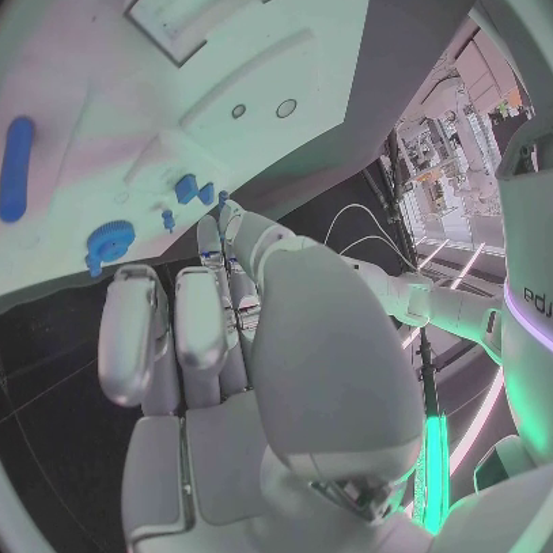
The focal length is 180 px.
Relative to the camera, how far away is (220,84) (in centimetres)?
9.9

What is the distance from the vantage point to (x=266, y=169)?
0.880ft

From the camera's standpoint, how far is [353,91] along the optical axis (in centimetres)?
16.8

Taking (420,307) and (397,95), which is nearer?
(397,95)

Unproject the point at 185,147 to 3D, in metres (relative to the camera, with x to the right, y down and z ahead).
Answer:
(-0.081, -0.092, 0.136)

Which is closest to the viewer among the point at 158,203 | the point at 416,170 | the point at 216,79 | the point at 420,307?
the point at 216,79

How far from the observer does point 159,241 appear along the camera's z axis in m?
0.287

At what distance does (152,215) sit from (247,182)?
0.150m

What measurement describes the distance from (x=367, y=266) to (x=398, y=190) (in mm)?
429

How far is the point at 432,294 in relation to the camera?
1.185 feet

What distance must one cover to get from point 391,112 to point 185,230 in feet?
1.403

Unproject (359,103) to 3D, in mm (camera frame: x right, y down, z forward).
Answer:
(115, -193, 196)

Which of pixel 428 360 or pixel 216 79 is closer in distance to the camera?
pixel 216 79

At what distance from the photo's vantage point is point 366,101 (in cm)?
19.4

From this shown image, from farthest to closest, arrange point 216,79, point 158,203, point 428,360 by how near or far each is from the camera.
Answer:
point 428,360 → point 158,203 → point 216,79

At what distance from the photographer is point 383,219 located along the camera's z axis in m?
0.627

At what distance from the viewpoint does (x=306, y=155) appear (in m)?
0.289

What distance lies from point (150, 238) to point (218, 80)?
234 mm

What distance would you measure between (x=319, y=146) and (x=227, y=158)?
0.567 feet

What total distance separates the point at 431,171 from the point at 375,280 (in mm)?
3136

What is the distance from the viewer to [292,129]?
196 millimetres

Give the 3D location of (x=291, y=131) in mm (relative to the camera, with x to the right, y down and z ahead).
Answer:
(18, -143, 198)

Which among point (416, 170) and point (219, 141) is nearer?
point (219, 141)
